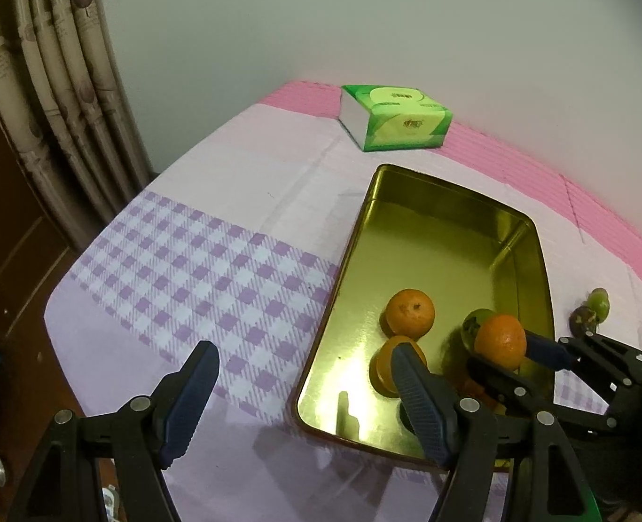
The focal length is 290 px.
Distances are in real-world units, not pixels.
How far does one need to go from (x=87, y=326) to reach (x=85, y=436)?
0.20m

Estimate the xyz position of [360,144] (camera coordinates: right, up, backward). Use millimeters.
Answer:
(52, 151, -354)

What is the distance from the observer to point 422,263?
0.823 feet

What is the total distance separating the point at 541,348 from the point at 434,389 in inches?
5.24

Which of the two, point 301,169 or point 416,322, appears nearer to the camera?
point 416,322

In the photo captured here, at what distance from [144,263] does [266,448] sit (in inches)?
7.59

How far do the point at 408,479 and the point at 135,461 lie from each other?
0.18 m

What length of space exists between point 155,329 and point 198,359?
0.14 meters

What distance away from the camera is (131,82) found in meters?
0.64

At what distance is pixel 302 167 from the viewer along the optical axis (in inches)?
12.71

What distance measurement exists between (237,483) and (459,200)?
0.988ft

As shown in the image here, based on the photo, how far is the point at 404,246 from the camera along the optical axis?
26.0cm

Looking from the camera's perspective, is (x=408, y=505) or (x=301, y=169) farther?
(x=301, y=169)

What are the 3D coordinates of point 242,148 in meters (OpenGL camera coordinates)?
(-0.100, 0.146, -0.344)

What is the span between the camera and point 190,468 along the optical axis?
14.1cm

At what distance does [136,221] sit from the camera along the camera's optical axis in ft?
0.86

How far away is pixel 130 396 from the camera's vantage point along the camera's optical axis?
0.536 ft

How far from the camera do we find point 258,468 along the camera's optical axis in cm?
14.8

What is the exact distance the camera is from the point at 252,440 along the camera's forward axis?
0.522 feet

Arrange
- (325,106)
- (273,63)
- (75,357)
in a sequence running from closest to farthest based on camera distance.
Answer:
(75,357), (325,106), (273,63)

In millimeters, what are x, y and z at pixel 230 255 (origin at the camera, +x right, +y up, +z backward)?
(-79, 5, -244)

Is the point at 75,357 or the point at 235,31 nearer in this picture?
the point at 75,357

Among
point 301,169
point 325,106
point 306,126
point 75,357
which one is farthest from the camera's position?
point 325,106
